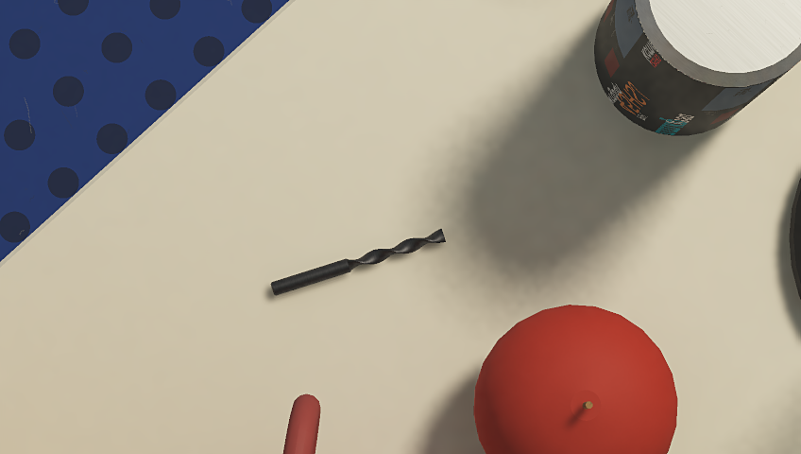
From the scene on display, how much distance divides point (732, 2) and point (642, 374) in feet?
0.452

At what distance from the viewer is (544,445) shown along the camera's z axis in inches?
28.18

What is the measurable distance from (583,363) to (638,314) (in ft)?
0.251

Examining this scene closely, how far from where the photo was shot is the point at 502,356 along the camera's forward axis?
73.2 centimetres

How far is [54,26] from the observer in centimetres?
164.3

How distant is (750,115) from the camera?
795mm

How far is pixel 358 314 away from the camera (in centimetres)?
78.3

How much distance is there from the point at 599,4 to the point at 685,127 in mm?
66

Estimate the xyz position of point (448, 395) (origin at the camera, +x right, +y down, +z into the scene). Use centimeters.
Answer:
(1.8, 6.5, 78.1)

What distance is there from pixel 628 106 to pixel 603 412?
12.6 centimetres

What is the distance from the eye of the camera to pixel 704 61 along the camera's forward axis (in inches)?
26.47

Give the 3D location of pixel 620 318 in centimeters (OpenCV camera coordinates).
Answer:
(8.0, 3.3, 73.8)

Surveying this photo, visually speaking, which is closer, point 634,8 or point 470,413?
point 634,8

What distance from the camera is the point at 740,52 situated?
2.208 ft

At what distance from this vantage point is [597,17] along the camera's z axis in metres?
0.797

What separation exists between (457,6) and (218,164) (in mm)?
113

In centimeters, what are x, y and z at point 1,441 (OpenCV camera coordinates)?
(-15.3, 8.2, 77.5)

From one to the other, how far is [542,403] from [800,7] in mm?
164

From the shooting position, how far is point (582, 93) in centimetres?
79.4

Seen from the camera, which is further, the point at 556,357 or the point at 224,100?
the point at 224,100

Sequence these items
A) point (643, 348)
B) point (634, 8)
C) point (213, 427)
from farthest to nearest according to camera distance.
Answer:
1. point (213, 427)
2. point (643, 348)
3. point (634, 8)

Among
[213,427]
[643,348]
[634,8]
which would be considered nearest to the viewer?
[634,8]
